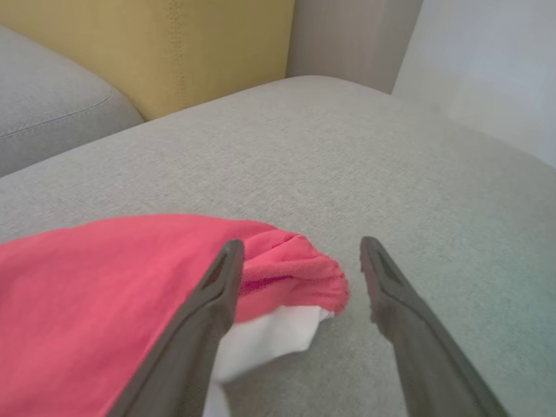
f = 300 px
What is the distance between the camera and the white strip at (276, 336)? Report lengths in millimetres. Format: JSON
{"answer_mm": 131}
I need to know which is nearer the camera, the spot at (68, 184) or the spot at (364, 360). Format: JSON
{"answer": "spot at (364, 360)"}
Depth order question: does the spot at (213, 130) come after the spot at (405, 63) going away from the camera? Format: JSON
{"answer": false}
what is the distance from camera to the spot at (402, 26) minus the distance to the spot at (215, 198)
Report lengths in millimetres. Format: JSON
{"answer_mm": 375}
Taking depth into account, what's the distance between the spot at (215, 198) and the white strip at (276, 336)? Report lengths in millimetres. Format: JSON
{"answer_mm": 141}
